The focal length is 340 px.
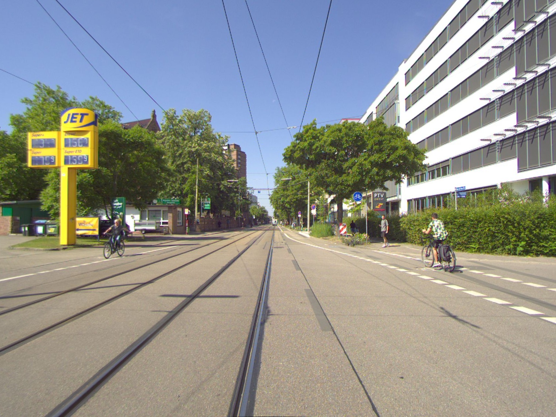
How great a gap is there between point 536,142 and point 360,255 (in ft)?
56.8

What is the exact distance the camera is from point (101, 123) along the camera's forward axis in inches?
1034

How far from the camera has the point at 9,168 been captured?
3549 cm

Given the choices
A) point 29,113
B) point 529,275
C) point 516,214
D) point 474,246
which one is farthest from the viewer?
point 29,113

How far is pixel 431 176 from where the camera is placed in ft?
120

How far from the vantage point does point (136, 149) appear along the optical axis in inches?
1225

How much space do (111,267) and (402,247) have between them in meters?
12.3

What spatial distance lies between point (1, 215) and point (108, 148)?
597 inches

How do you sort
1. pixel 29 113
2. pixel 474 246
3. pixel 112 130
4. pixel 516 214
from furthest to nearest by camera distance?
pixel 29 113
pixel 112 130
pixel 474 246
pixel 516 214

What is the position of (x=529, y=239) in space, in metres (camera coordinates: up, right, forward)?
(-1.18, 9.91, 13.69)

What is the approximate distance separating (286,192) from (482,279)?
56.2 meters

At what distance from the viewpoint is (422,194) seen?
38769 millimetres

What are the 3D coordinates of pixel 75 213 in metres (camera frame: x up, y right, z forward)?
(-0.31, -13.80, 23.05)

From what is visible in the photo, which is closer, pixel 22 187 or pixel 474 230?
pixel 474 230

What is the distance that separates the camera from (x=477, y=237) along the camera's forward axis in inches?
608

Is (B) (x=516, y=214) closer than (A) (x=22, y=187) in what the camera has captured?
Yes

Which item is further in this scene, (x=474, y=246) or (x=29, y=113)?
(x=29, y=113)

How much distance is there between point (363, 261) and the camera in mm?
10707

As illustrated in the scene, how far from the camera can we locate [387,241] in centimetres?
1906

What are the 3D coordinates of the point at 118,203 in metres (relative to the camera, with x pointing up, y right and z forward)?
(0.35, -12.66, 26.86)

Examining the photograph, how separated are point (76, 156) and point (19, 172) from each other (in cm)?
2213

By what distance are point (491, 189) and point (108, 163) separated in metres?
29.0

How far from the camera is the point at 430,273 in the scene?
8671mm
